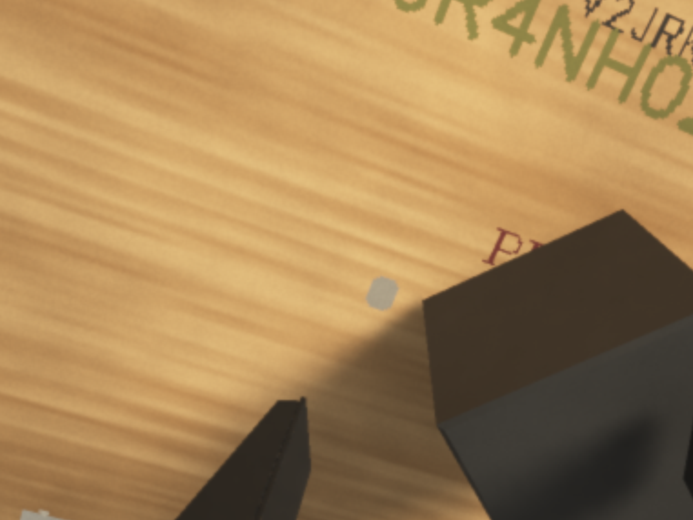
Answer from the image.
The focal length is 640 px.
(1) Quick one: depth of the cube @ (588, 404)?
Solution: 110 millimeters
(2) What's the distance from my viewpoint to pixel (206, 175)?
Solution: 157 millimeters
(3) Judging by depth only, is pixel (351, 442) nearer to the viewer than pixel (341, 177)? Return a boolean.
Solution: false
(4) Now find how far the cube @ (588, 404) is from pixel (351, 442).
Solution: 87 millimeters
